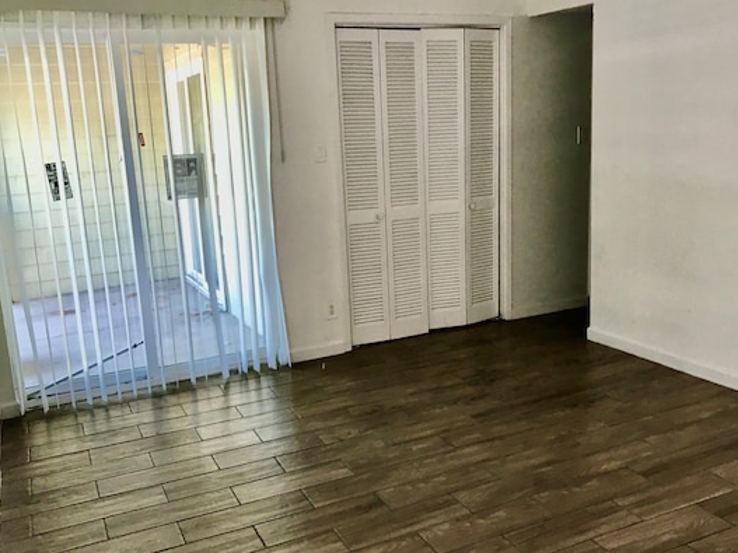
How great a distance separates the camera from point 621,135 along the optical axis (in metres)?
4.67

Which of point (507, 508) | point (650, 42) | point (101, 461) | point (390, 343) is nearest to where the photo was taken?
point (507, 508)

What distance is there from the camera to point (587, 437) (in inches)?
141

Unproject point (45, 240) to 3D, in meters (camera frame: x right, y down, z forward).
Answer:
(-1.74, -0.20, 4.09)

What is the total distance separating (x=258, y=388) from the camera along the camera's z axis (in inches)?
177

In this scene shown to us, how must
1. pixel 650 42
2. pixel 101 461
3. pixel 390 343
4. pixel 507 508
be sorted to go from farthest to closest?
pixel 390 343
pixel 650 42
pixel 101 461
pixel 507 508

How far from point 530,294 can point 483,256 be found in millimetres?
499

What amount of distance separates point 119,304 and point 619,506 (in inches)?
114

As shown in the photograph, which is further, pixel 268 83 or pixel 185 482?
pixel 268 83

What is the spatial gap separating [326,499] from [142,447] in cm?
114

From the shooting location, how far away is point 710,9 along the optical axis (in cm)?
398

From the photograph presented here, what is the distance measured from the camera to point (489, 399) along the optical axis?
413cm

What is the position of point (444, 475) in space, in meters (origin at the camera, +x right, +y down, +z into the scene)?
(0.33, 0.87, 3.28)

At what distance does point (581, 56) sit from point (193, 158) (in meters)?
3.00

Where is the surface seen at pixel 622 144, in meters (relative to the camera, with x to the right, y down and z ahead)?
(1.58, -0.82, 4.68)

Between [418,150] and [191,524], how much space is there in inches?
121

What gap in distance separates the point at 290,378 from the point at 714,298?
251 cm

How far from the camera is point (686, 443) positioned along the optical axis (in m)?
3.47

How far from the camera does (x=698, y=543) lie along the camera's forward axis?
2.66 m

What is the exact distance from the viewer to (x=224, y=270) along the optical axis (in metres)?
4.63

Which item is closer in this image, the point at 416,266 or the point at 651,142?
the point at 651,142

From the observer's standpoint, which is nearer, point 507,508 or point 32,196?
point 507,508

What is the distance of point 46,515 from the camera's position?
3.11 m
